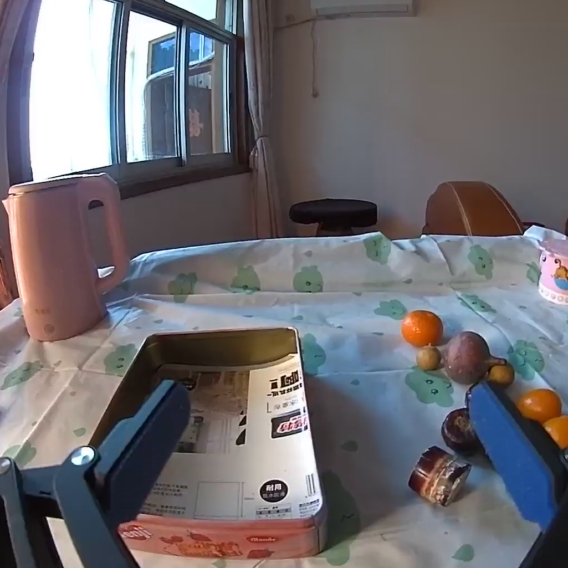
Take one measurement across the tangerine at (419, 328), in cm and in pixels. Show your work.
Actual size: about 4.6 cm
Edges: (400, 328), (443, 328)
Size in pixels = 443 - 400 = 43 px
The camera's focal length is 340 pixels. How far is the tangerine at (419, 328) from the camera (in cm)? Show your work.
Distance from the camera = focal length * actual size / size in pixels = 340 * 4.6 / 43 = 36.4 cm
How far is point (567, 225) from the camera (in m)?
2.173
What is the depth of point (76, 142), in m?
1.010
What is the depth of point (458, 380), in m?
0.282
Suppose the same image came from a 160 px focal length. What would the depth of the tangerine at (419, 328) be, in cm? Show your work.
Distance from the camera = focal length * actual size / size in pixels = 160 * 4.6 / 43 = 17.1 cm
